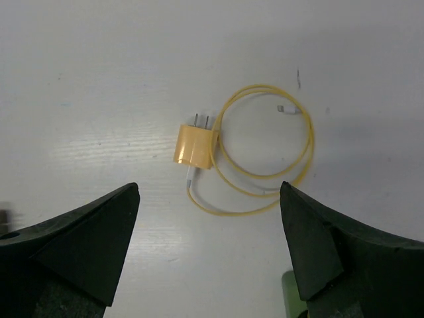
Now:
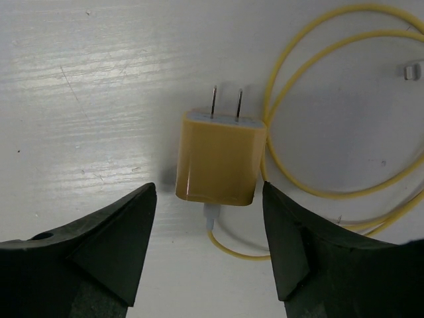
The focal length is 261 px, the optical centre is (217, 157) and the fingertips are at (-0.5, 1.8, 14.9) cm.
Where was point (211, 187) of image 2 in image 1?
[190, 156]
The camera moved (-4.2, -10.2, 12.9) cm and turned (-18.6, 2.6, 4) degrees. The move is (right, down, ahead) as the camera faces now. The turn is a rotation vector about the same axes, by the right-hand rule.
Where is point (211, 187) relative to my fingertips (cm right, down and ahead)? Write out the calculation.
In image 1: (190, 156)
Lens distortion: small
With the camera's turn undone = (190, 156) rotated by (18.6, -2.6, -4) degrees = (173, 70)
Parallax in y = 70 - 187 = -117 px
Pixels from centre = 70 - 157 = -87 px
Depth = (focal length * move down - pixels from centre * move ahead) / parallax = (261 * (-10.2) - (-87) * 12.9) / (-117) = (-2662.2 - (-1122.3)) / (-117) = -1539.9 / (-117) = 13.2 cm
Right of the camera = (x - centre x) * depth / focal length = (211 - 217) * 13.2 / 261 = -0.3 cm
Down from the camera = (y - centre y) * depth / focal length = (187 - 157) * 13.2 / 261 = 1.5 cm
From the fingertips = (right, down, depth) - fingertips = (-0.3, 1.5, 13.2) - (-0.5, 1.8, 14.9) = (0.2, -0.3, -1.7) cm
Is that point where the fingertips would close? maybe
